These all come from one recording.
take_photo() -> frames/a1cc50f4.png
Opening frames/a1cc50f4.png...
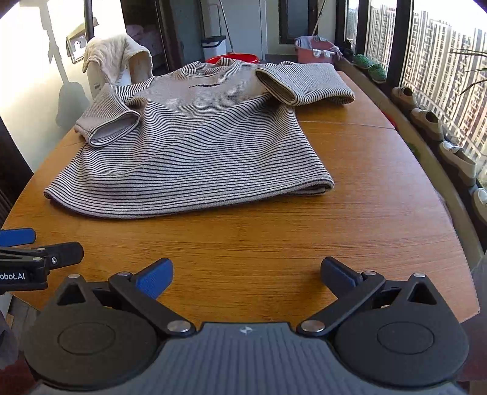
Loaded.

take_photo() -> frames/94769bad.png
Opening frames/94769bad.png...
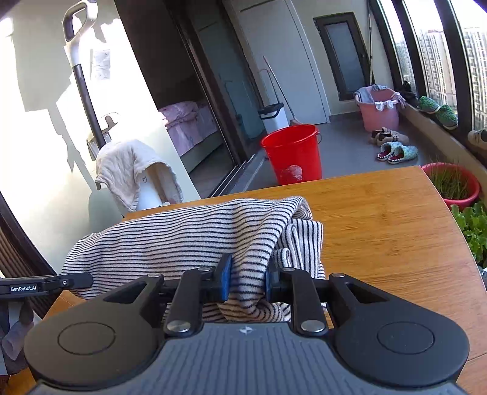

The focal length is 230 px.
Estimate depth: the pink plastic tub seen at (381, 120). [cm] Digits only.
147.7
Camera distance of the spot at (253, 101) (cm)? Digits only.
227.7
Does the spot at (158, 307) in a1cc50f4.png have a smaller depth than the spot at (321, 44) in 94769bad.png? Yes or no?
yes
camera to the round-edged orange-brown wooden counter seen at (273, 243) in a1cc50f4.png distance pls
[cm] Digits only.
16.6
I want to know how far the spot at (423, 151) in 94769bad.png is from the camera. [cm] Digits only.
112.3
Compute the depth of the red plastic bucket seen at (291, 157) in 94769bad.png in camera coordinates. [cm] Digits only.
114.3
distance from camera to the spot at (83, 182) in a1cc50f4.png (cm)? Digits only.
21.9
